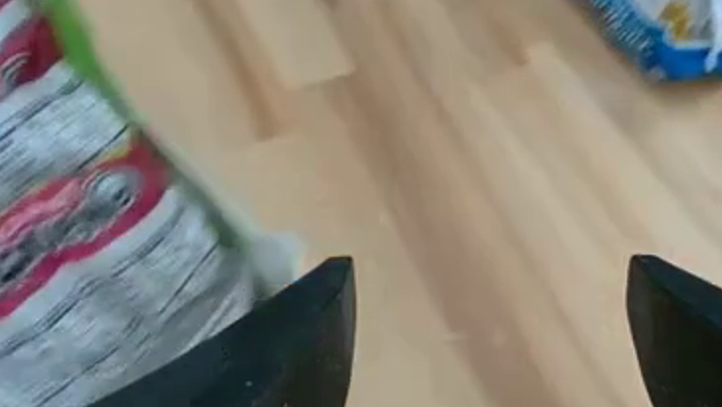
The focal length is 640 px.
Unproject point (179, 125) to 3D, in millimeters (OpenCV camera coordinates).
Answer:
(-89, -39, 329)

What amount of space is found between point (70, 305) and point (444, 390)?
145 millimetres

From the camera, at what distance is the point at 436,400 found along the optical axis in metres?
0.27

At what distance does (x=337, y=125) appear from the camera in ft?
1.10

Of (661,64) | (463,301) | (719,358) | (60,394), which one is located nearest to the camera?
(719,358)

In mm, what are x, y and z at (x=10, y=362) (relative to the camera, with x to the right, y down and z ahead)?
(-96, 44, 193)

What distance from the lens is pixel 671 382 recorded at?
8.7 centimetres

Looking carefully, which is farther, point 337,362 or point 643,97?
point 643,97

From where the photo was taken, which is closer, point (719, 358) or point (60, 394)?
point (719, 358)

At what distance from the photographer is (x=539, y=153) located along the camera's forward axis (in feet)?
1.09

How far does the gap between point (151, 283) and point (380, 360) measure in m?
0.10

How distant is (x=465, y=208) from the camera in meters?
0.31

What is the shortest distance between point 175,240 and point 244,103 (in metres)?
0.14

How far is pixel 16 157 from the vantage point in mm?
212

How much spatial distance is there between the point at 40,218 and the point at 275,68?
6.98 inches

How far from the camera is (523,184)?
1.054 ft

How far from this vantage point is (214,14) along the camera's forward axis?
14.58 inches

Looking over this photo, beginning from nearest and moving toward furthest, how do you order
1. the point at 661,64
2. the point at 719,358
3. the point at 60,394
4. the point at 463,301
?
the point at 719,358 < the point at 60,394 < the point at 463,301 < the point at 661,64

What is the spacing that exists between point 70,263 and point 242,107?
0.506ft

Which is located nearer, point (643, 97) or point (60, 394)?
point (60, 394)

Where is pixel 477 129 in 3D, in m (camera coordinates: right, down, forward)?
(0.063, -0.040, 0.339)

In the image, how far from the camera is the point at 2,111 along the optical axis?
0.697 feet
